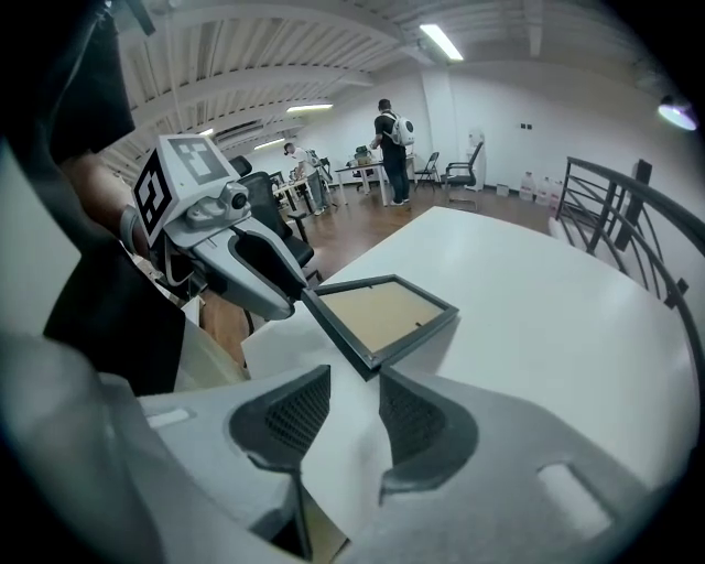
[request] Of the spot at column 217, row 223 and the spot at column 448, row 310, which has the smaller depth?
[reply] The spot at column 217, row 223.
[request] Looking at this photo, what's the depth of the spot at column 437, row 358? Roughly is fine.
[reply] 16 centimeters.
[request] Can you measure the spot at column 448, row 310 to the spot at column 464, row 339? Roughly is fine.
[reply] 4 centimeters.
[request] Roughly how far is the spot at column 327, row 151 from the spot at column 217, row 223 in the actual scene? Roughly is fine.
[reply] 502 centimeters.
